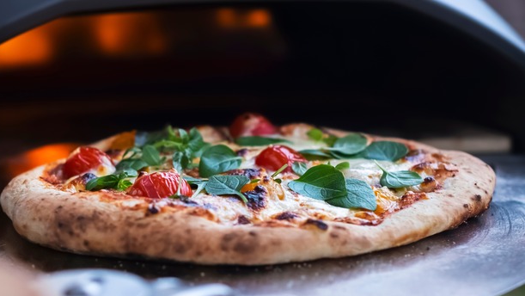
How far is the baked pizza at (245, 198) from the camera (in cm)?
63.1
